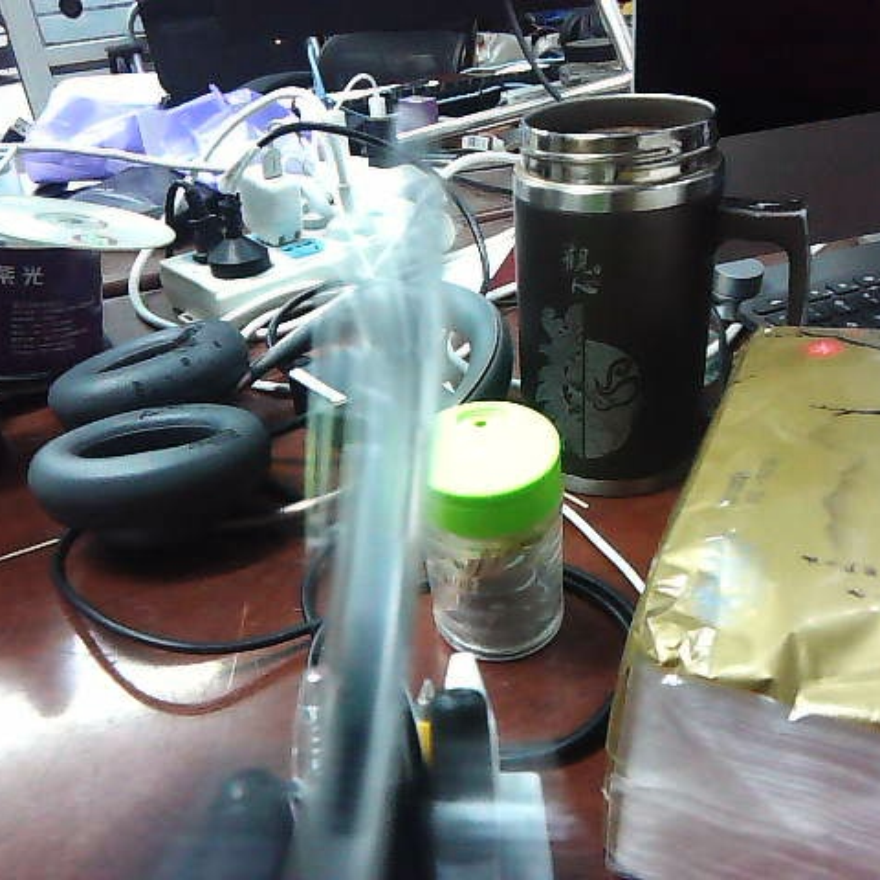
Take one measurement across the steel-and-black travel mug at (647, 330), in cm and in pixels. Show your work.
Physical size ~ 16.2 cm
Opposite edges: (640, 95), (653, 489)
Apparent size = sqrt((653 - 640)**2 + (489 - 95)**2) = 394 px
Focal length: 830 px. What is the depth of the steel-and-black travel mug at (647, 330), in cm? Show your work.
Depth = focal length * physical size / apparent size = 830 * 16.2 / 394 = 34.1 cm
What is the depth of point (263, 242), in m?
0.610
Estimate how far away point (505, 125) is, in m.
0.880
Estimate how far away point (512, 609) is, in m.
0.277
